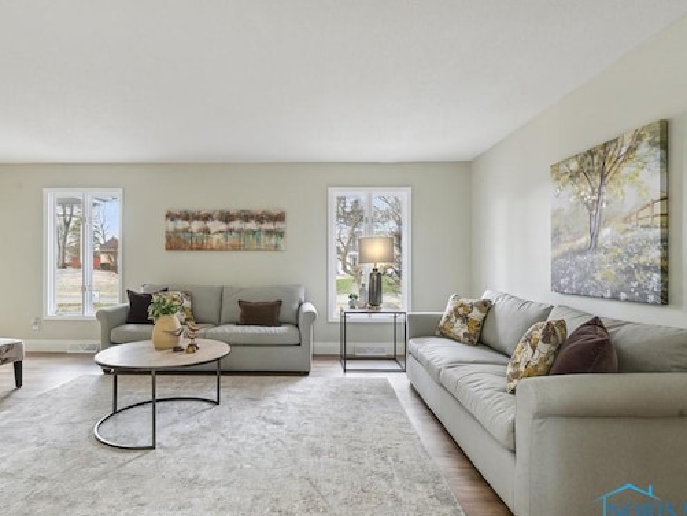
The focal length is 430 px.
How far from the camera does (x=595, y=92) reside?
10.1 ft

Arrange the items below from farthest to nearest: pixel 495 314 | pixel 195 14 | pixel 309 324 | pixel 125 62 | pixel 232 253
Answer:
pixel 232 253 > pixel 309 324 > pixel 495 314 > pixel 125 62 > pixel 195 14

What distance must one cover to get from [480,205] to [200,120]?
3.31 meters

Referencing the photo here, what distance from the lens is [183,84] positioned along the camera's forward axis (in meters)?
2.98

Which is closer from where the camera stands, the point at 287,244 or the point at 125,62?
the point at 125,62

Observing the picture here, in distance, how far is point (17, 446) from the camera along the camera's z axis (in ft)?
8.36

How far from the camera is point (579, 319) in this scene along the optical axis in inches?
110

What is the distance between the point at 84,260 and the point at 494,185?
5103 mm

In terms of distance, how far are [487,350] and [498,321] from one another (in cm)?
26

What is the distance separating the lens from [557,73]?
3.01 m

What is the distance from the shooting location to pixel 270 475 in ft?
7.66

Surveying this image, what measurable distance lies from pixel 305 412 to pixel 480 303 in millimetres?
1782

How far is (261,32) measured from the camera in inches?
91.9

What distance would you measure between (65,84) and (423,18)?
2.50 m

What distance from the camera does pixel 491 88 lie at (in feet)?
10.6

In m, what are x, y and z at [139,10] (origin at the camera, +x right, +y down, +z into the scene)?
(-1.04, -1.26, 2.10)

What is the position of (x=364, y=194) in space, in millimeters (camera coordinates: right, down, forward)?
(246, -812, 5505)

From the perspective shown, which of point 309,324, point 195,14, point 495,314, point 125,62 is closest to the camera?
point 195,14

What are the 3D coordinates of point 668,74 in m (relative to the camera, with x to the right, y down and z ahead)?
(1.75, -0.99, 2.48)

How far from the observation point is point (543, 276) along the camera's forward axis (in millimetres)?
3779

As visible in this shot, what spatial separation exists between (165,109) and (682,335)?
12.0 feet

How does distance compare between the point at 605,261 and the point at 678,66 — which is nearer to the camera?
the point at 678,66
